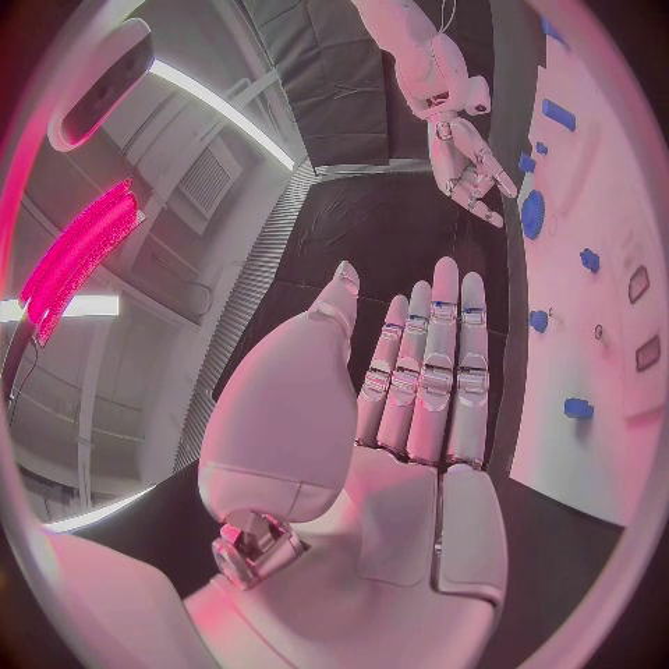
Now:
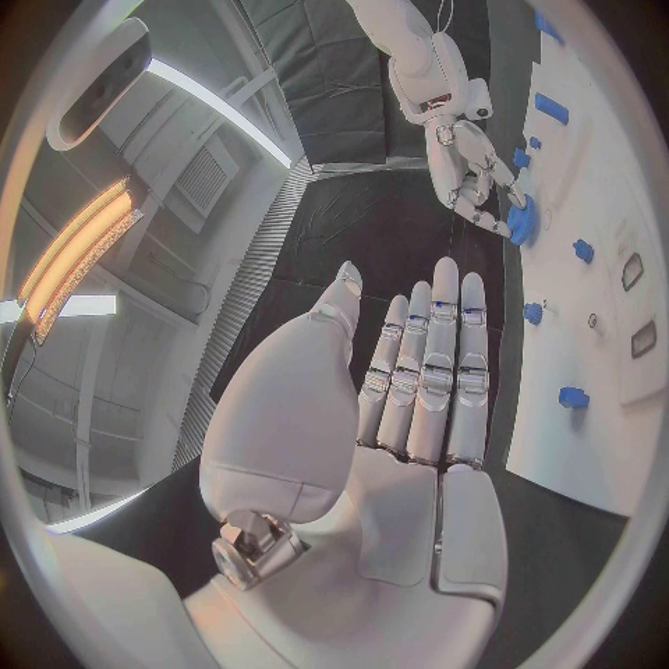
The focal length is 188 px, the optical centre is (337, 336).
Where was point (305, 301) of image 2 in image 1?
[308, 304]
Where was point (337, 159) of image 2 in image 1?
[340, 161]
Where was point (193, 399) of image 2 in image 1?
[195, 400]
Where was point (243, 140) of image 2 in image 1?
[246, 141]
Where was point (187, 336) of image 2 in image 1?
[189, 337]
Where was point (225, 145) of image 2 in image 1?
[228, 147]
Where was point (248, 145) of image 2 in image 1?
[251, 147]
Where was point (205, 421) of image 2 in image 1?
[206, 422]
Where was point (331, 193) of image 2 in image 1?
[333, 195]
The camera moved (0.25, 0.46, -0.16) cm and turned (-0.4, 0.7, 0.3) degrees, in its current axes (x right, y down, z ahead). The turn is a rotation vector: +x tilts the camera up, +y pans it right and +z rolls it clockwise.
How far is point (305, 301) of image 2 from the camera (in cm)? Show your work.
Match in image 1: (308, 304)
Lens distortion: small
Corrected for the turn = (308, 304) rotated by (0.4, -0.7, -0.3) degrees = (305, 303)
Parallax in y = 303 - 301 = 2 px, too small to triangulate
Depth: about 94.9 cm
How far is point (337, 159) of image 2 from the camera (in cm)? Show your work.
Match in image 1: (340, 161)
Lens distortion: too large to triangulate
Depth: about 112.7 cm
